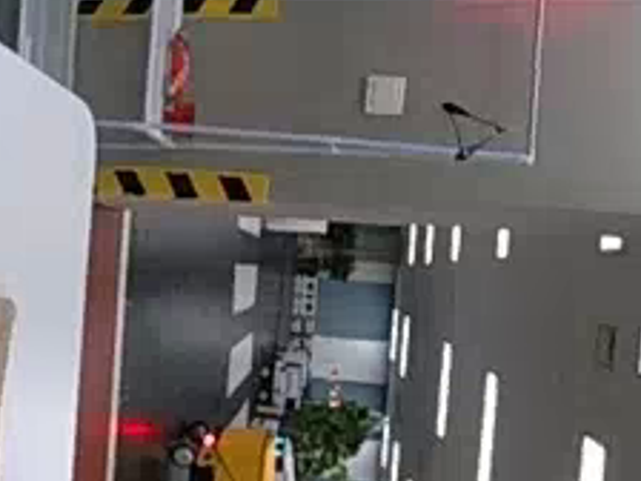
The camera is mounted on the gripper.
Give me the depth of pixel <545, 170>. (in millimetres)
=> 2088 mm
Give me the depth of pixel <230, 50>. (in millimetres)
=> 2144 mm
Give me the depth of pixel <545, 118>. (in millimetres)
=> 2097 mm
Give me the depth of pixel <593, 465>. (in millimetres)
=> 3964 mm
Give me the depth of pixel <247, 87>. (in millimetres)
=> 2133 mm
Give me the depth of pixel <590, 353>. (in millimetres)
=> 4242 mm
